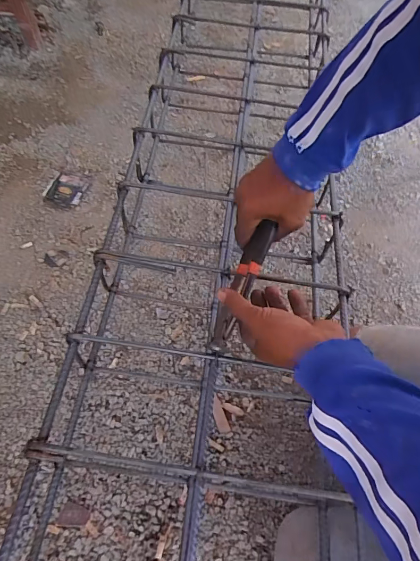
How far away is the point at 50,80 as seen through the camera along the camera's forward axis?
3.679 ft

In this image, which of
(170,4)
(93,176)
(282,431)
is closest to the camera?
(282,431)

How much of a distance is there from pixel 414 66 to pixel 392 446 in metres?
0.286

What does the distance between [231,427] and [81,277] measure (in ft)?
1.417

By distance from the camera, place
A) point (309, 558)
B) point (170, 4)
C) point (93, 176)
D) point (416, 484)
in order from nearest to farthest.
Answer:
point (416, 484) → point (309, 558) → point (93, 176) → point (170, 4)

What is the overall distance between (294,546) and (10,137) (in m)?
1.083

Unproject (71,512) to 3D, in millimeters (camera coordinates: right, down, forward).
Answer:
(-213, 356, 591)

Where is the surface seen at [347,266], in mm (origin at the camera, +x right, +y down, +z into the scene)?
(301, -30, 841)

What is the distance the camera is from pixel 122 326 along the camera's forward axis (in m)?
0.761

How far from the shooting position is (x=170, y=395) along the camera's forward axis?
689 millimetres

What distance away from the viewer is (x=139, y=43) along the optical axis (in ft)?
4.156

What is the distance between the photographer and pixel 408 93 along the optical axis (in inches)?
12.60

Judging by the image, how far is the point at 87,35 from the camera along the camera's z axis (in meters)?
1.237

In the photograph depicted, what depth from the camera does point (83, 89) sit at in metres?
1.124

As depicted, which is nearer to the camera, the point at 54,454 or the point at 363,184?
the point at 54,454

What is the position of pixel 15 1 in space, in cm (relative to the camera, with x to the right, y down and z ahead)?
(-52.5, -75.1, 104.0)

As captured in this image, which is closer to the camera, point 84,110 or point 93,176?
point 93,176

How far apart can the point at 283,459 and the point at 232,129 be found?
2.799 feet

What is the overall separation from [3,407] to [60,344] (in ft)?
0.463

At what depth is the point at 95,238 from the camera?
2.847ft

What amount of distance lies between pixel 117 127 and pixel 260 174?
0.750 metres

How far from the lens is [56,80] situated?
1.123 metres

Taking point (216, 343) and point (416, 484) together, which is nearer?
point (416, 484)
